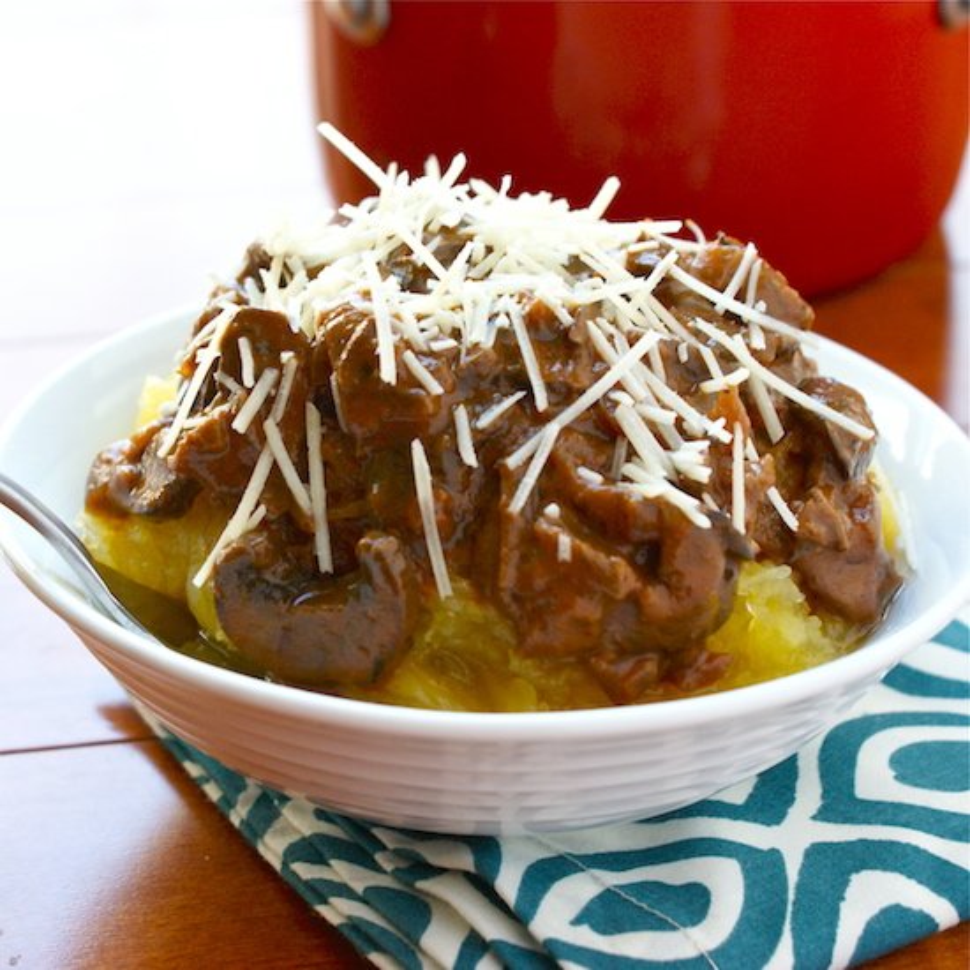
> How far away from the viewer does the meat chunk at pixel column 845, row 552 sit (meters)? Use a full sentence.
The estimated depth of the meat chunk at pixel column 845, row 552 from the camera is 0.43 m.
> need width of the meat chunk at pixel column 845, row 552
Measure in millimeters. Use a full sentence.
The real-world width of the meat chunk at pixel column 845, row 552 is close to 18 mm.
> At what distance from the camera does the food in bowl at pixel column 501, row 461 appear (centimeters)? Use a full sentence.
Relative to the camera, the food in bowl at pixel column 501, row 461 sits at a depth of 40 cm.
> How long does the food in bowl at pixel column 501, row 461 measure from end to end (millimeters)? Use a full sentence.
The longest visible dimension of the food in bowl at pixel column 501, row 461 is 143 mm.
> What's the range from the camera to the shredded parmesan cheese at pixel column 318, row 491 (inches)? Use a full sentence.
In this image, the depth of the shredded parmesan cheese at pixel column 318, row 491 is roughly 16 in.
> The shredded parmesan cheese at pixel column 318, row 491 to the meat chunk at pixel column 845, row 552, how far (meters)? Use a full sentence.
The shredded parmesan cheese at pixel column 318, row 491 and the meat chunk at pixel column 845, row 552 are 0.10 m apart.
